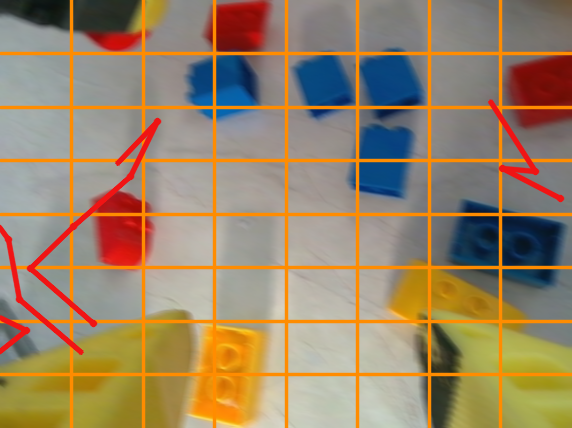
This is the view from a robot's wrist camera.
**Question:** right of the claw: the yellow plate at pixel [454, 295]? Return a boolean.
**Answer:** true

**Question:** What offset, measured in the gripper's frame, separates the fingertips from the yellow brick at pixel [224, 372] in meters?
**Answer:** left 0.04; down 0.13; forward 0.09

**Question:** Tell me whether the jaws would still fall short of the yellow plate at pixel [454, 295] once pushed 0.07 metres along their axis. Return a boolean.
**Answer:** true

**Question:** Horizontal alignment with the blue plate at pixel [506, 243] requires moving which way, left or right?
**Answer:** right

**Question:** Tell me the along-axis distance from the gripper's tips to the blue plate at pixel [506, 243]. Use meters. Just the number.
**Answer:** 0.11

